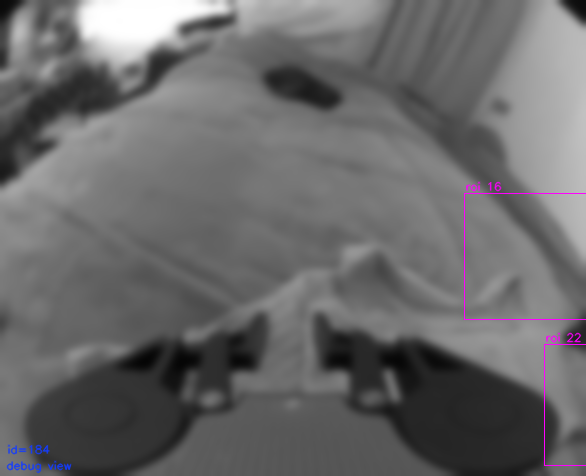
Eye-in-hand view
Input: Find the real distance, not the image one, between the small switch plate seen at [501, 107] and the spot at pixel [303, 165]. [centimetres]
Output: roughly 161.2cm
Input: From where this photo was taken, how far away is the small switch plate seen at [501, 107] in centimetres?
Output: roughly 110.3cm
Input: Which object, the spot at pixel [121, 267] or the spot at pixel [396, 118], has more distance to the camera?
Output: the spot at pixel [396, 118]
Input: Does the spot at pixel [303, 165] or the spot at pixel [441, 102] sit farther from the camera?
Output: the spot at pixel [441, 102]
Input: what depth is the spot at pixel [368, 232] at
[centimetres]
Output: roughly 31.0cm
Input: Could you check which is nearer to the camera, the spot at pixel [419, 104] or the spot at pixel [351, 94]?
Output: the spot at pixel [351, 94]
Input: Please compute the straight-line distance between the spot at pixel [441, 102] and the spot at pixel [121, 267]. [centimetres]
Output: roughly 186.9cm
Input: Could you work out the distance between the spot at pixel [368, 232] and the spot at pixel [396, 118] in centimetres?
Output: roughly 69.3cm
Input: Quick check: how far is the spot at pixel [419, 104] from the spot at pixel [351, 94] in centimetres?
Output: roughly 76.2cm
